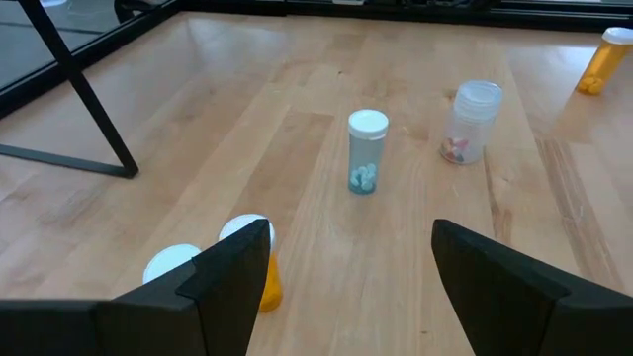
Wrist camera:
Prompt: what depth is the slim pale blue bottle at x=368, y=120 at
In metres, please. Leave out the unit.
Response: 0.213

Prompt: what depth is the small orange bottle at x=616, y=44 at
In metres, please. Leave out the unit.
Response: 0.300

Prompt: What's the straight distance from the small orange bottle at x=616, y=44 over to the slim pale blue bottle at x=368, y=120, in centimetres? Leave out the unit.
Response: 27.8

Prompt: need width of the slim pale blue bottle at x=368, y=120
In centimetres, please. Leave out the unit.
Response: 2.2

